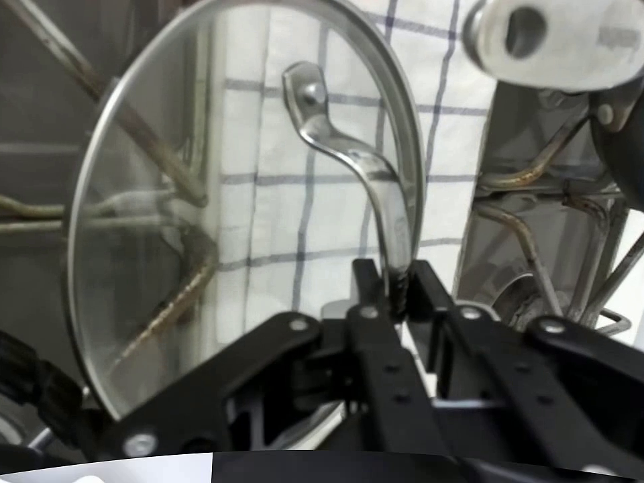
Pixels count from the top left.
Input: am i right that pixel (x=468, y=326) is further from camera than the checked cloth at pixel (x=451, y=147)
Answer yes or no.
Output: No
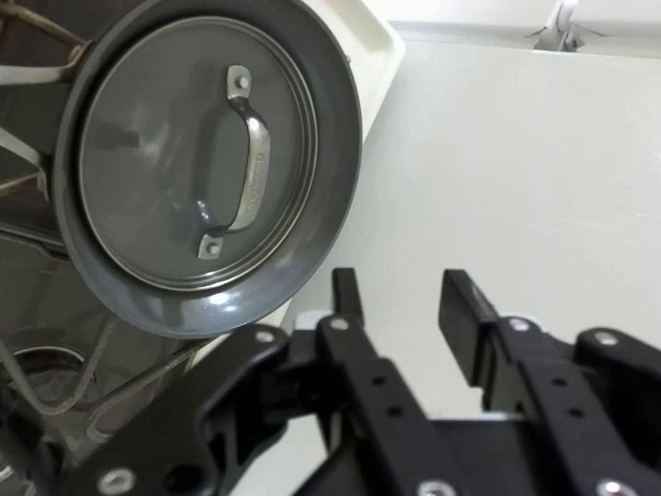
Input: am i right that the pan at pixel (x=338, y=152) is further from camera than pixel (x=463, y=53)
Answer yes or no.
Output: No
